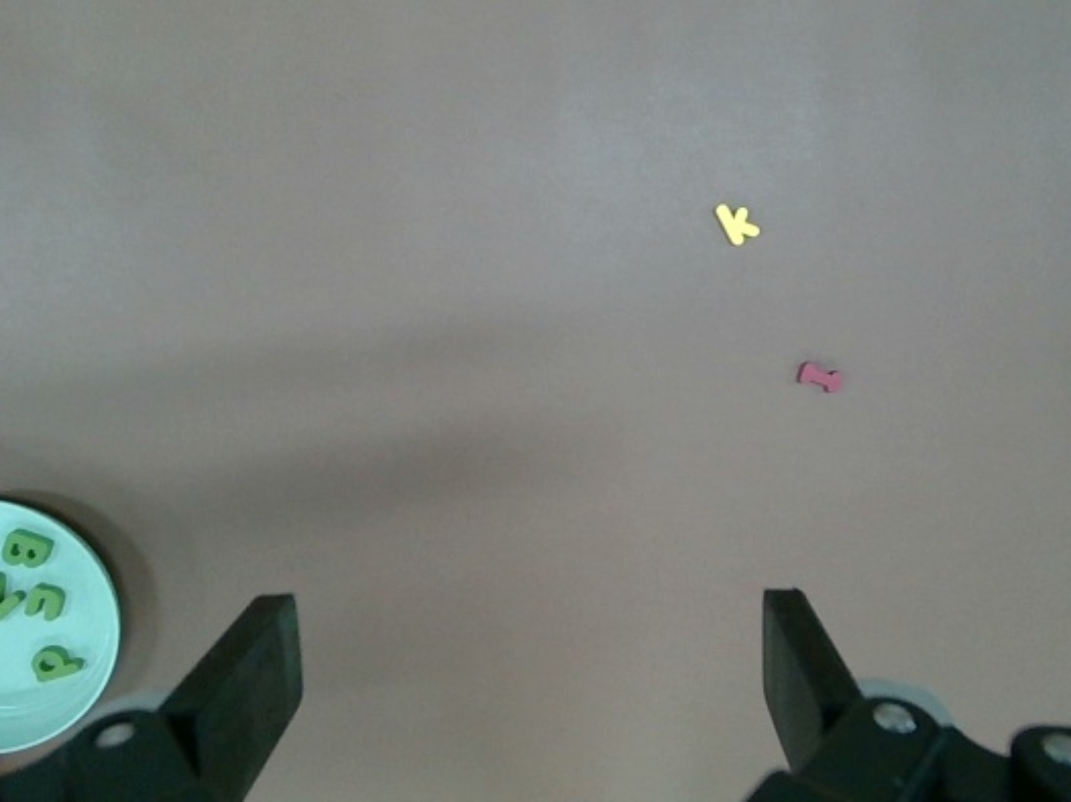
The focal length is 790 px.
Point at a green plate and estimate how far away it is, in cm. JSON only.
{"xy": [21, 593], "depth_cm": 60.4}
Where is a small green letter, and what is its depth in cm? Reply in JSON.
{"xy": [25, 548], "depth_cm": 59.5}
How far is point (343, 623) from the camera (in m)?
0.628
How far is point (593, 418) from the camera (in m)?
0.619
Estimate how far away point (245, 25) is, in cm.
57.7
